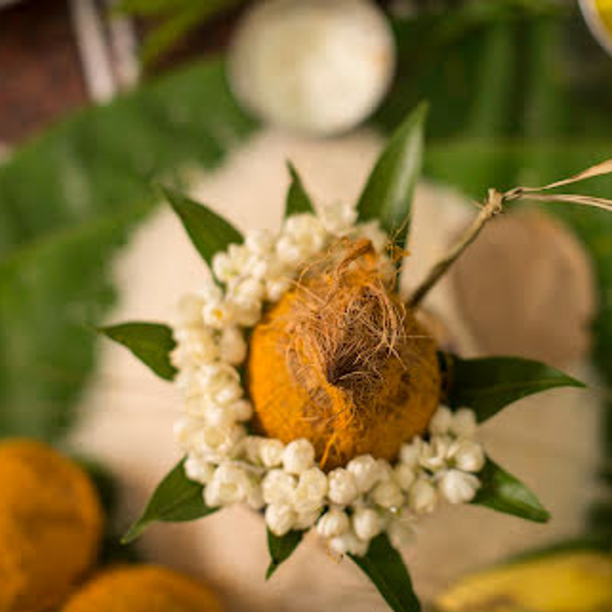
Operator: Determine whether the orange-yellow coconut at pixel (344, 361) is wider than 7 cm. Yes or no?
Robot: yes
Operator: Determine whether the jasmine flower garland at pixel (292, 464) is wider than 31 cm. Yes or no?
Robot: no
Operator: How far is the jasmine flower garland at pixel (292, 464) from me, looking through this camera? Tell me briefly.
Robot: Its depth is about 46.1 cm.
